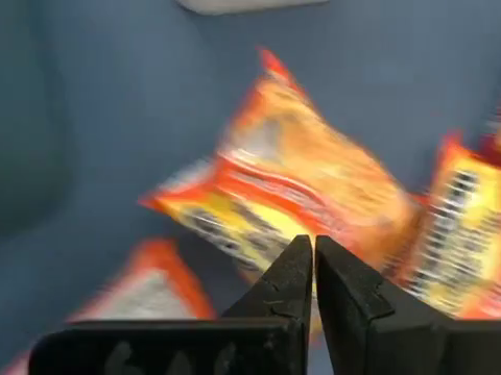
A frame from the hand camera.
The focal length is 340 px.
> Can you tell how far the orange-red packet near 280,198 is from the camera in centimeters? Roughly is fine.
Around 18 centimeters.
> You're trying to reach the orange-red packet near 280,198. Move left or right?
Left.
